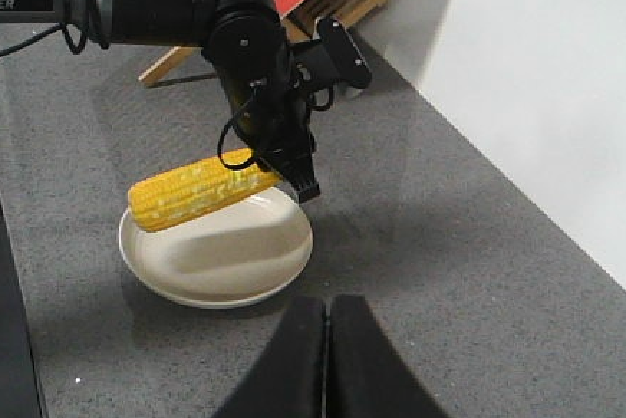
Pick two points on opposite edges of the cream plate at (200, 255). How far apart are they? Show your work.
Real span ≈ 18.3 cm
Opposite edges: (128, 266), (311, 239)
Span in pixels = sqrt((311 - 128)^2 + (266 - 239)^2) = 185 px
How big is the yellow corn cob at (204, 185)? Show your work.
Real span ≈ 12.2 cm
Opposite edges: (131, 212), (258, 167)
Span in pixels = sqrt((258 - 131)^2 + (212 - 167)^2) = 135 px
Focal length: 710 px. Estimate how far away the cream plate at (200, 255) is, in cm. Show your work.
Depth = focal length * real span / span in pixels = 710 * 18.3 / 185 = 70.2 cm
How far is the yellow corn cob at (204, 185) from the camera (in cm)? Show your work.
Depth = focal length * real span / span in pixels = 710 * 12.2 / 135 = 64.2 cm
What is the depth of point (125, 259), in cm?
66.8
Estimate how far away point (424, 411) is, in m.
0.082
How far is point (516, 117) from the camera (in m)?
0.886
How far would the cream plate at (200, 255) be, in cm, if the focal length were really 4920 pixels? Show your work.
Depth = focal length * real span / span in pixels = 4920 * 18.3 / 185 = 486.7 cm
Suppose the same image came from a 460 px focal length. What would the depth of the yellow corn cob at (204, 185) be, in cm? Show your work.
Depth = focal length * real span / span in pixels = 460 * 12.2 / 135 = 41.6 cm
